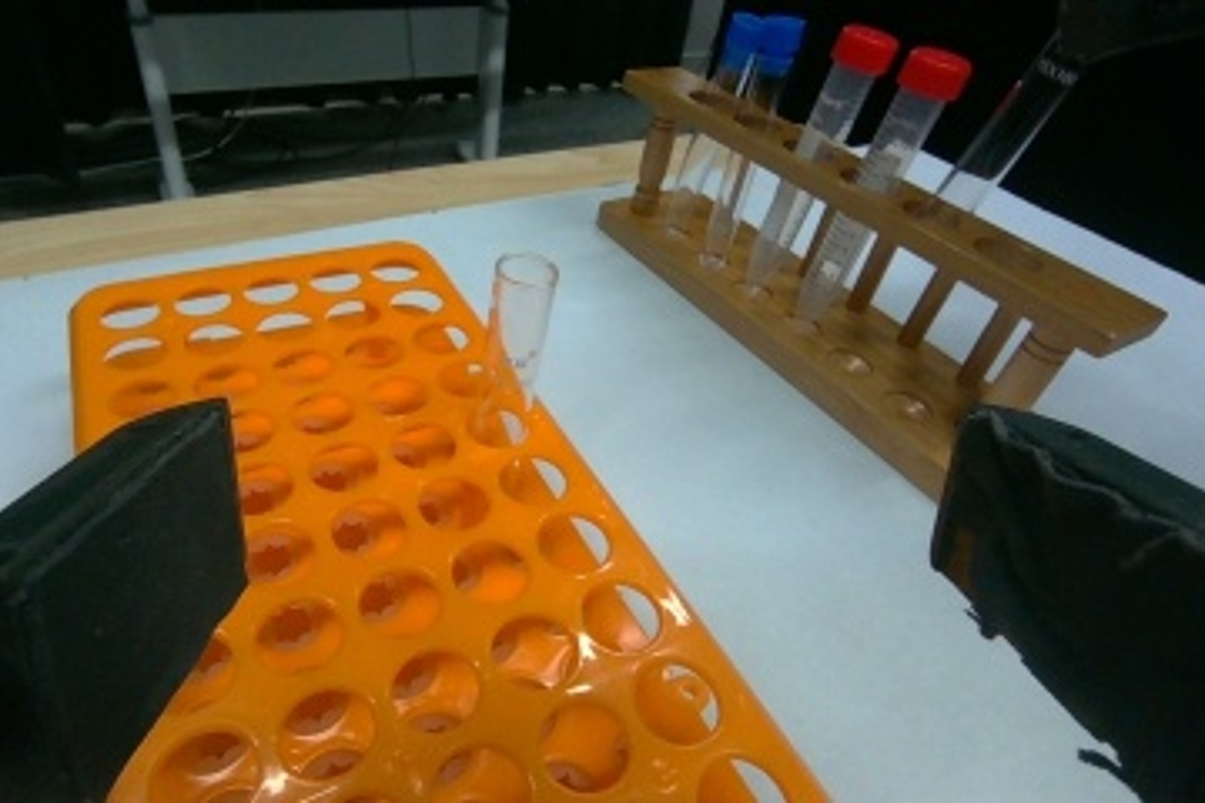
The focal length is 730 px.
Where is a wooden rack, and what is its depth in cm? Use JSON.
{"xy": [861, 359], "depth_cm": 31.4}
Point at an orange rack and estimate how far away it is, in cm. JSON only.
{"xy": [463, 654], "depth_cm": 15.5}
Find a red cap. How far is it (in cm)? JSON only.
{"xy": [865, 48], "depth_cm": 26.6}
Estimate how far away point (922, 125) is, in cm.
26.1
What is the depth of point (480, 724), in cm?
14.4
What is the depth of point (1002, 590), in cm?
7.6
